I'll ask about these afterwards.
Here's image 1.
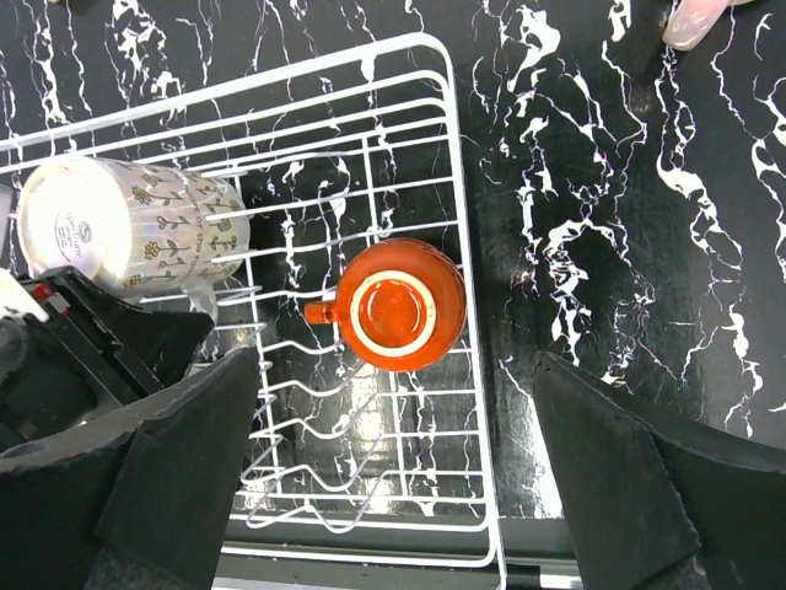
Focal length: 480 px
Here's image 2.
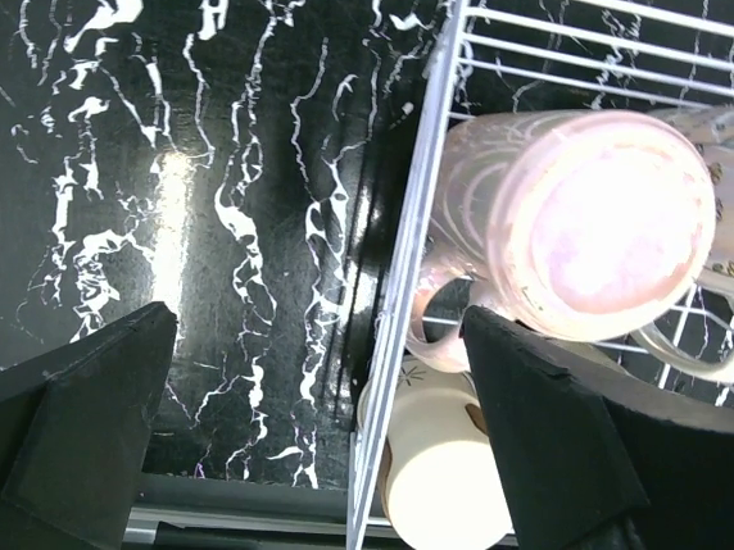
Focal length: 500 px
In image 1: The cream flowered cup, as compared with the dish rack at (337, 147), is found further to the left in the image.
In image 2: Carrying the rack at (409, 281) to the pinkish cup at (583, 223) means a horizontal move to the right in the frame.
